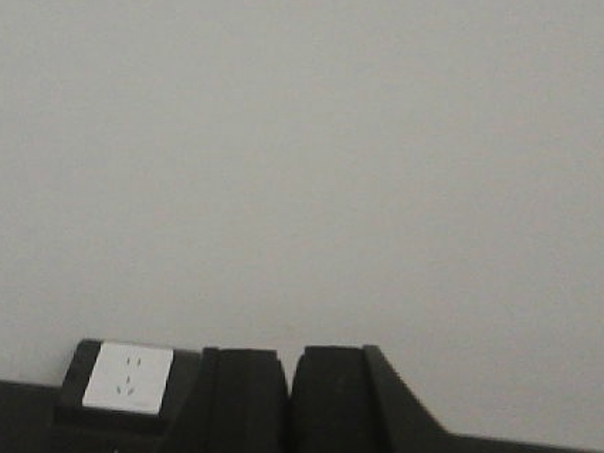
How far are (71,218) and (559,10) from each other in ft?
2.002

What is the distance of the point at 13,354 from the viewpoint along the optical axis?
34.43 inches

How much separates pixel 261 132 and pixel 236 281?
0.600ft

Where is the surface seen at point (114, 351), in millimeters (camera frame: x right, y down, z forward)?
(-225, 151, 842)

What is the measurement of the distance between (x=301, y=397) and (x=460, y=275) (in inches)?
30.12

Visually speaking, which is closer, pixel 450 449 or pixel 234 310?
pixel 450 449

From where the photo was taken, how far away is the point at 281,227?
2.743 ft

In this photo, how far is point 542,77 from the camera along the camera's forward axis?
0.800m

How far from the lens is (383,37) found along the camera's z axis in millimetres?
794

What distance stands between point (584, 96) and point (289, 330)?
0.437 metres

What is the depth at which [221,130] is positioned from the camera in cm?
81.6

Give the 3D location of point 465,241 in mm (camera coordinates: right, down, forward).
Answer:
(194, 18, 835)

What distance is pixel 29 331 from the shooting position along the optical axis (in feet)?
2.847

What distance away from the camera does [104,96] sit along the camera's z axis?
811 millimetres

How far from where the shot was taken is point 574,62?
797mm

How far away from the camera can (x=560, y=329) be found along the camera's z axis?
2.802 feet

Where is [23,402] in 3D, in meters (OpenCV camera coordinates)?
(-0.329, 0.209, 0.832)

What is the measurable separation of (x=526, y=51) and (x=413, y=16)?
0.134 meters

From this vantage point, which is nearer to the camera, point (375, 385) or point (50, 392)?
point (375, 385)

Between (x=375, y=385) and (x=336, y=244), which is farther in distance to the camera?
(x=336, y=244)

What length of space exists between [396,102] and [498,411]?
40.0 centimetres
